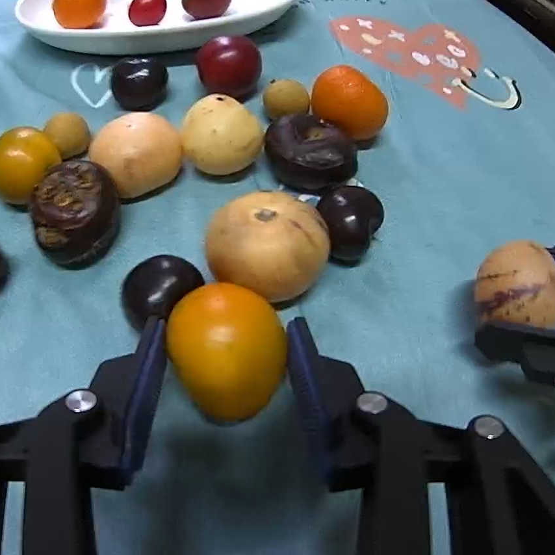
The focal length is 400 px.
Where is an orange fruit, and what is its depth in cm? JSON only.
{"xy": [225, 348], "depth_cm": 10.4}
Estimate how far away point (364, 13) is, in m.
0.33
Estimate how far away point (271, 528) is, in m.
0.10
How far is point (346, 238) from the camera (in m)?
0.15
